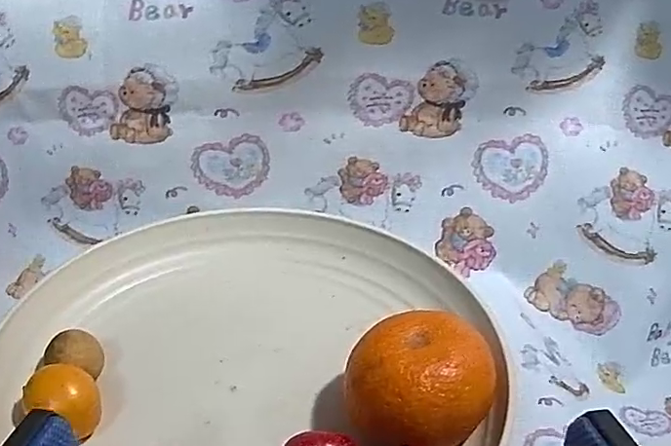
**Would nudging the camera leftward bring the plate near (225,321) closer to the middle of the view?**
yes

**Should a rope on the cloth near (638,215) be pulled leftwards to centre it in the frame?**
yes

